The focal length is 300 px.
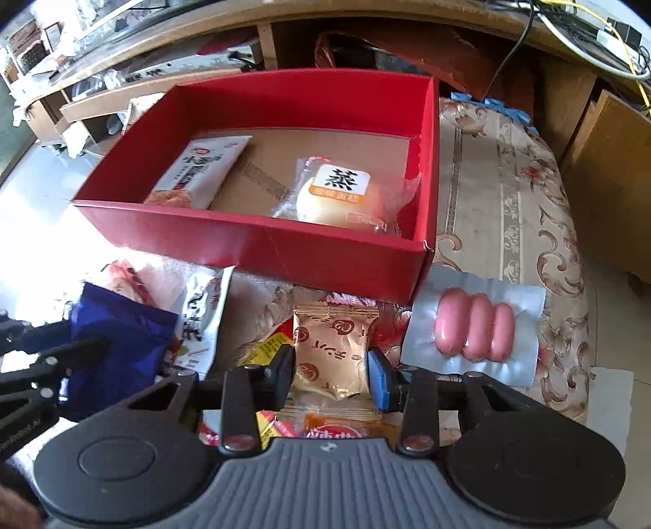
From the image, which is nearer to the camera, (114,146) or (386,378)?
(386,378)

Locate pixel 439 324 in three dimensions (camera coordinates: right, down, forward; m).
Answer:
(0.067, 0.025, 0.174)

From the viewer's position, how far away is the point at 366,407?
0.410ft

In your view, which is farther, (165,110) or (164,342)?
(165,110)

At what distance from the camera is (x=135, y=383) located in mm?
163

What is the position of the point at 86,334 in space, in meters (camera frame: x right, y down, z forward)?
(-0.158, 0.034, 0.149)

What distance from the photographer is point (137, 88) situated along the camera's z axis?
1.173 ft

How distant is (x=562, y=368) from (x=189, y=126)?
1.417ft

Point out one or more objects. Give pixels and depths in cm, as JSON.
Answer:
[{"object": "flower-patterned cloth", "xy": [509, 195], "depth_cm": 22.1}, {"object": "wrapped steamed cake", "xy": [340, 195], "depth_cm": 18.0}, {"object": "tan patterned packet", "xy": [332, 350], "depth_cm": 13.7}]

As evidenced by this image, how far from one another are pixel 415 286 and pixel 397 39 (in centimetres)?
35.8

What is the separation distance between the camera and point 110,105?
416 millimetres

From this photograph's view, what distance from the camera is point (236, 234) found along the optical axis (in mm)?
162

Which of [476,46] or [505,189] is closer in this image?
[505,189]

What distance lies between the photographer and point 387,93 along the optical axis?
0.232 metres

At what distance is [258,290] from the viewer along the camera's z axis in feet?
0.684

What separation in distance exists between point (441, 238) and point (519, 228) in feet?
0.234

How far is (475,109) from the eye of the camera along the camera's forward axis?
0.851ft

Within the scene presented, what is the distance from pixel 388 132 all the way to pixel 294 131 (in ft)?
0.314
